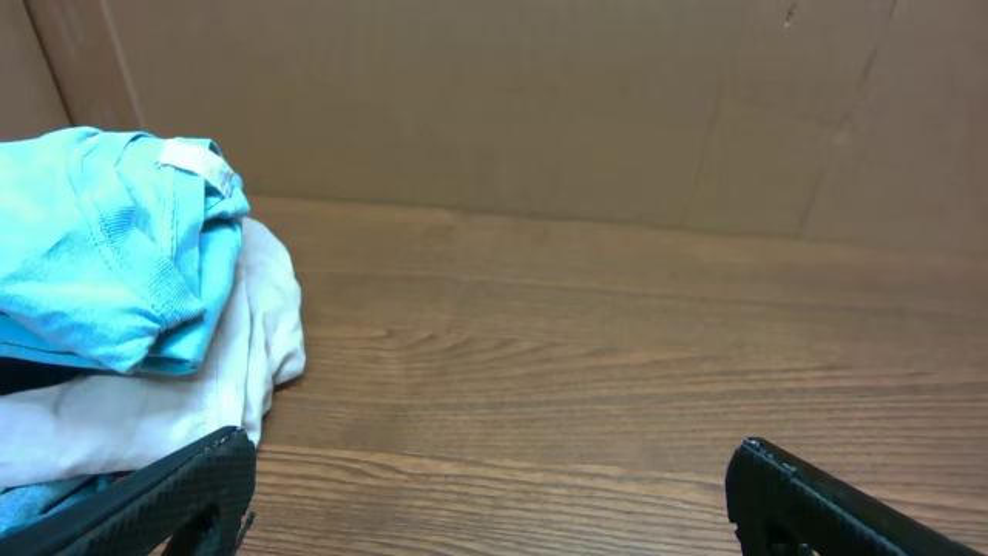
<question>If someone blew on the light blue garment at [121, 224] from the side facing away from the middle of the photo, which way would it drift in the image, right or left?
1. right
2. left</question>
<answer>1. right</answer>
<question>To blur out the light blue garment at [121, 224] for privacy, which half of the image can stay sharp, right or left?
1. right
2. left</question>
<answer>1. right</answer>
